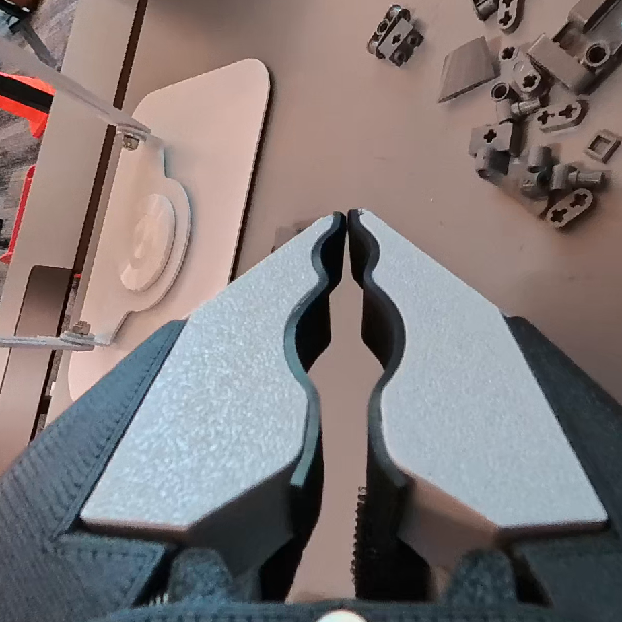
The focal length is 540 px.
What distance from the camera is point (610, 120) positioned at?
161 mm

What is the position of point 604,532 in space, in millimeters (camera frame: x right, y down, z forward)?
(34, 25, 63)

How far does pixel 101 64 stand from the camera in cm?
48.5

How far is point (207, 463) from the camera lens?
7.3 centimetres

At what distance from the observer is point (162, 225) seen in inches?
12.92

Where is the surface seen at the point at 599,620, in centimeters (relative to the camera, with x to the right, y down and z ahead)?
(2.9, 3.1, 5.5)

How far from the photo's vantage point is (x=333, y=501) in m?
0.22

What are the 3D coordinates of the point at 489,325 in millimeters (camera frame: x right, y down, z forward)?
(31, 2, 92)

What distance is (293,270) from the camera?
0.354ft

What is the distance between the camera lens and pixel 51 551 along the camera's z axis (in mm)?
65

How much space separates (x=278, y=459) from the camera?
73mm

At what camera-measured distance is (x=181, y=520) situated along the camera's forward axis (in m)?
0.07
